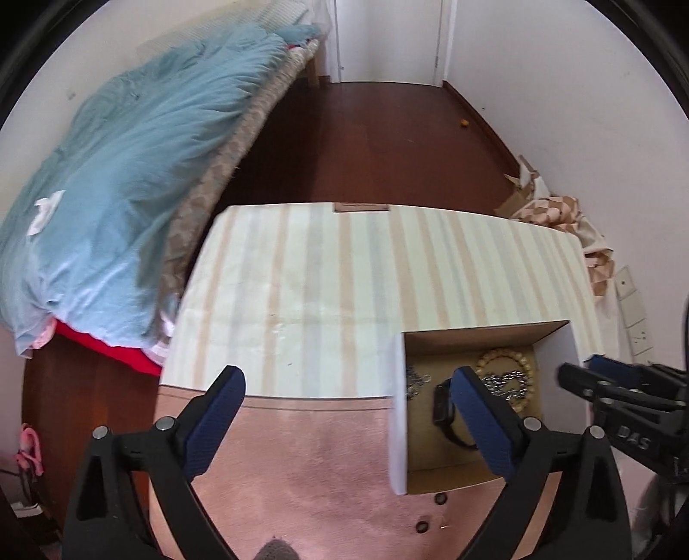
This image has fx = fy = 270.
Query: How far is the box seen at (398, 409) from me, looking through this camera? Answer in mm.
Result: 162 mm
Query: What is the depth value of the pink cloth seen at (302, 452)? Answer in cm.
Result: 21 cm
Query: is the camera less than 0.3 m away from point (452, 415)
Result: yes
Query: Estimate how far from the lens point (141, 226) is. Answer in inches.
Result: 10 in
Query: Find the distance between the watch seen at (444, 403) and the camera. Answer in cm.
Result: 20 cm
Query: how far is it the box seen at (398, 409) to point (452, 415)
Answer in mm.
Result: 65 mm
